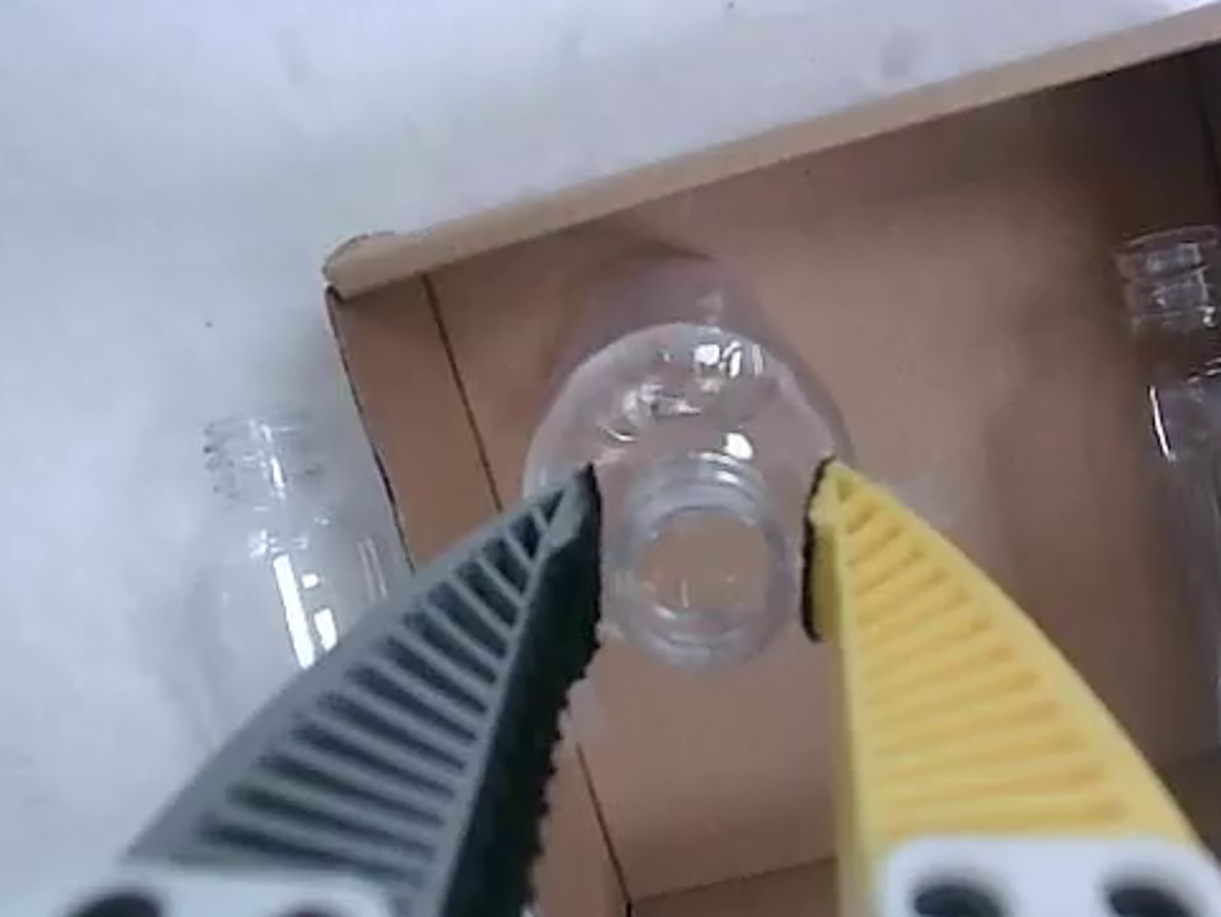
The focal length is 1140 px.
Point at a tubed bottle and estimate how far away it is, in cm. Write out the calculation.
Pixel: (295, 571)
Edge pixels: (198, 575), (391, 575)
Size in the image = 391 − 198 = 193 px
Physical size ≈ 3.6 cm
Distance = focal length × physical size / size in the image = 1140 × 3.6 / 193 = 21.3 cm
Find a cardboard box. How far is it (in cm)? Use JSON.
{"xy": [925, 234], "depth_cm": 21.1}
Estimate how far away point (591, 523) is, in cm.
12.1
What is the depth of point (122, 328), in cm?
20.9
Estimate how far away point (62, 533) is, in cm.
21.5
